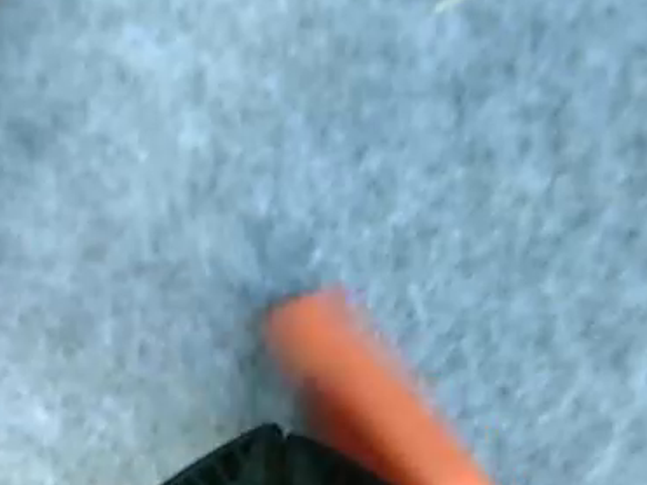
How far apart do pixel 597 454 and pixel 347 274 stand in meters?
0.048

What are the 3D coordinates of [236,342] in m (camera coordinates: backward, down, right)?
(-0.113, 0.014, -0.013)

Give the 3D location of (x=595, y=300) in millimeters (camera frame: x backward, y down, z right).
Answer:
(-111, 8, 39)

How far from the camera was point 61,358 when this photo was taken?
114mm

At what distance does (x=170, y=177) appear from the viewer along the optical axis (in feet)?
0.350

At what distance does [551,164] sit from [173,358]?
60 millimetres

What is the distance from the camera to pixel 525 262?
4.32 inches

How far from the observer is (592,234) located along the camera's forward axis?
0.109 meters

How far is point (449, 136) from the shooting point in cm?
10.5

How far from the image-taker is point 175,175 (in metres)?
0.107

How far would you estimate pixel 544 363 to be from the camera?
11.4 cm

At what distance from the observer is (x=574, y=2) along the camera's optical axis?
0.332ft

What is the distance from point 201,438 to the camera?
4.61 inches

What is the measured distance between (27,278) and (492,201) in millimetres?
65

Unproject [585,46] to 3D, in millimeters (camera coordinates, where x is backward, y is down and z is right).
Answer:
(-102, -25, 33)

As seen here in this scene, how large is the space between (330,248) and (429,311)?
17 mm

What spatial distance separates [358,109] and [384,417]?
4.2 centimetres
